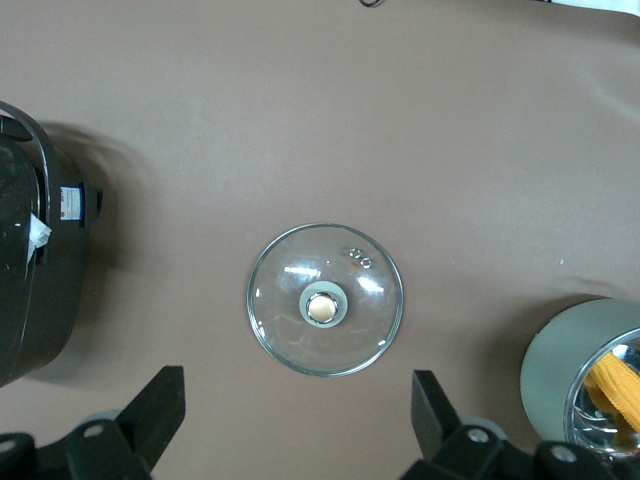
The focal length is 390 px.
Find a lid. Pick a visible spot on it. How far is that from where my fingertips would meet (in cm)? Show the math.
Where the fingertips would meet: at (298, 390), depth ≈ 16.4 cm
Lid: at (325, 298), depth ≈ 54.8 cm
Ahead = object depth − fingertip depth = 54.8 − 16.4 = 38.4 cm
Right of the fingertips ≈ 1.4 cm
Down from the fingertips ≈ 1.4 cm
Straight-line distance = √(ahead² + right² + down²) = √(38.4² + 1.4² + 1.4²) = 38.5 cm
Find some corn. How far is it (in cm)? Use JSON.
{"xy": [619, 384], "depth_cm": 51.0}
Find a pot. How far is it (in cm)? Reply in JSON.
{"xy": [575, 375], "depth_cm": 46.1}
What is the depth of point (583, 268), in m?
0.58
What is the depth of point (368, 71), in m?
0.57
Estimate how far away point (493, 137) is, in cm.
57.2
